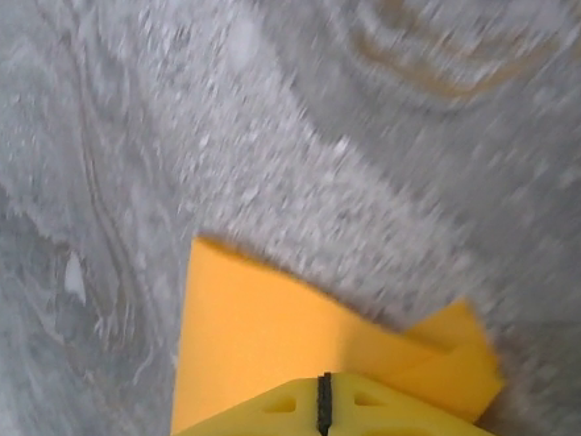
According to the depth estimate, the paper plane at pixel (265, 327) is 113mm from the camera.
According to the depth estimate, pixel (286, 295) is 109mm from the camera.
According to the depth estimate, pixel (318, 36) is 100mm from the camera.
